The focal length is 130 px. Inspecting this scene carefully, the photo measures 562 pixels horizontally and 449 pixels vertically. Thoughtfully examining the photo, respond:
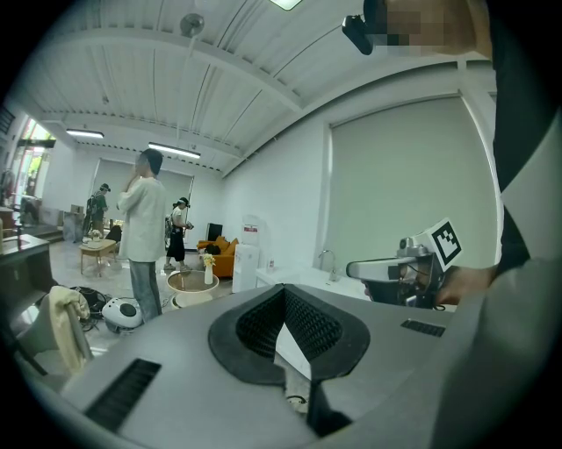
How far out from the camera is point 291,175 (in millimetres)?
1795

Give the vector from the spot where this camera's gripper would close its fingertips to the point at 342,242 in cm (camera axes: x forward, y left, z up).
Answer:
(116.5, -60.7, -17.1)

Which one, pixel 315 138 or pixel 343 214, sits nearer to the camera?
pixel 343 214

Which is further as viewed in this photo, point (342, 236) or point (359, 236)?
point (342, 236)

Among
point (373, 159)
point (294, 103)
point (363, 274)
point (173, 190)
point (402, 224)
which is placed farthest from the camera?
point (173, 190)

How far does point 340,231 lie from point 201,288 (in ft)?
5.291

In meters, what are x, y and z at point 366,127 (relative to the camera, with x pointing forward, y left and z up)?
(1.155, -0.937, 1.039)

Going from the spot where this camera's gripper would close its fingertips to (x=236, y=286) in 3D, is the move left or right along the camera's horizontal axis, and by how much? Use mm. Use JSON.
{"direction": "left", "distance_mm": 746}

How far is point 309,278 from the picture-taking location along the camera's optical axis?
1.148m

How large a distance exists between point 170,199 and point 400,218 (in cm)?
568.2

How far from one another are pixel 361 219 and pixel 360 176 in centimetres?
44.3

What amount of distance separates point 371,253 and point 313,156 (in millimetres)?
1253

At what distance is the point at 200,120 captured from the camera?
6.368 ft

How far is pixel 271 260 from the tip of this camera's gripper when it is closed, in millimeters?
1075

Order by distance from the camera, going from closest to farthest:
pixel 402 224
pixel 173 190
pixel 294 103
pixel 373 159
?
1. pixel 402 224
2. pixel 373 159
3. pixel 294 103
4. pixel 173 190

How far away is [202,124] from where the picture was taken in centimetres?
204.6

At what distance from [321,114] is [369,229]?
157.4cm

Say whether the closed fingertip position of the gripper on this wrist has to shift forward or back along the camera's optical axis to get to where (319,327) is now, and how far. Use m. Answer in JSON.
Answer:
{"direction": "back", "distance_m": 0.046}

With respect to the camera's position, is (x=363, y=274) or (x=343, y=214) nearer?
(x=363, y=274)

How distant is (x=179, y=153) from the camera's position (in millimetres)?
2382

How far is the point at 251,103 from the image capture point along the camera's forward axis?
1604 mm

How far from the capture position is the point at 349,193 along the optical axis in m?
1.288

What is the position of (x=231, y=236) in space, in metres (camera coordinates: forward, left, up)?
(3.355, 1.341, -0.417)

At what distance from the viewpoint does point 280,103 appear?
5.192 ft

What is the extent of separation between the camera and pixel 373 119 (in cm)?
108.5

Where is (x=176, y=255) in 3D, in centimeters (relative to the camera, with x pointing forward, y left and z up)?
(243.1, 232.1, -77.6)

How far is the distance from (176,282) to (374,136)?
2.706 m
